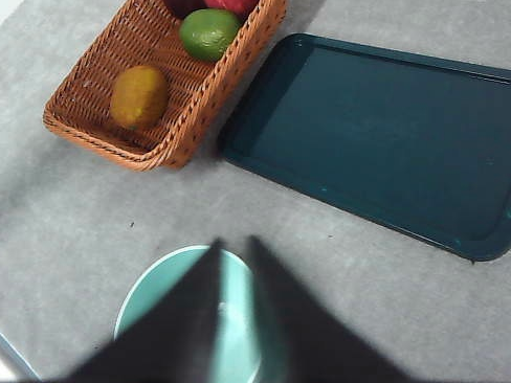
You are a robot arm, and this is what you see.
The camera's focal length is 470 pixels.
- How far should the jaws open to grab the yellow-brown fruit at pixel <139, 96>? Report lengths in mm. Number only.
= 59
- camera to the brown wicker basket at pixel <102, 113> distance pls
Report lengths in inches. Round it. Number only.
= 22
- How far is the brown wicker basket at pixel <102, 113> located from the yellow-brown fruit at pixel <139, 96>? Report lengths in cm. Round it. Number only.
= 9
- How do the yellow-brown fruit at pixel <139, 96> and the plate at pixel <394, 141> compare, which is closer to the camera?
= plate
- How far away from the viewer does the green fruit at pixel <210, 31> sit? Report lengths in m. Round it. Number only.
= 0.48
